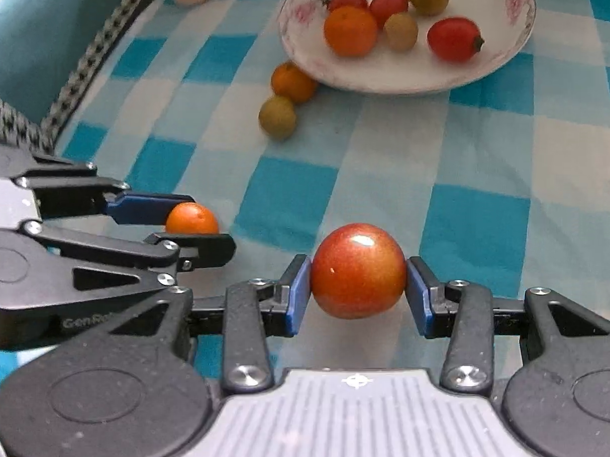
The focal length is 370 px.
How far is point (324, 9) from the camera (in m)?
0.276
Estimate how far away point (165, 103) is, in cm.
28.3
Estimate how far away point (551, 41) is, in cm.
23.8
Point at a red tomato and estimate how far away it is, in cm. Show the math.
Position in the image: (359, 270)
Edge pixels: (358, 223), (358, 319)
Size in pixels = 319 − 223 = 96 px
True size ≈ 3.5 cm
Distance = focal length × true size / size in pixels = 370 × 3.5 / 96 = 13.5 cm
